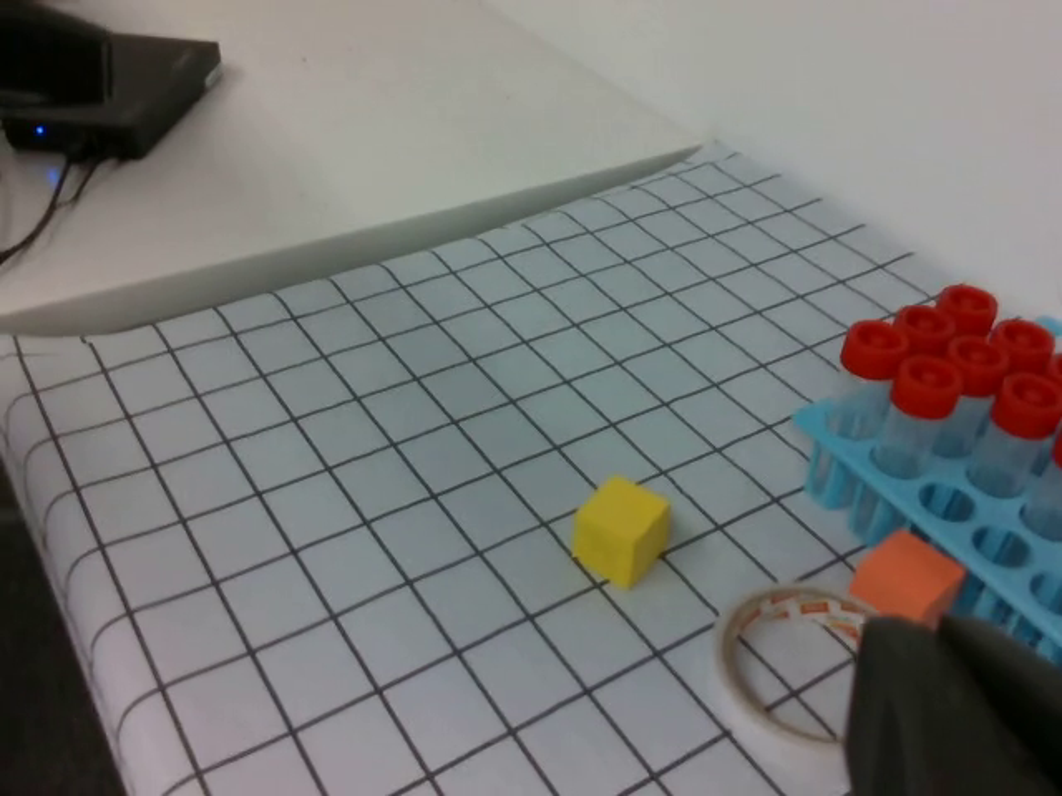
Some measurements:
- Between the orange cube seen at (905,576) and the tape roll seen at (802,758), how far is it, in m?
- It's about 0.087 meters.
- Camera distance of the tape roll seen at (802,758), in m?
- Around 0.390 meters.
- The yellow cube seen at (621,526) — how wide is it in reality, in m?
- Around 0.043 meters, I'd say.
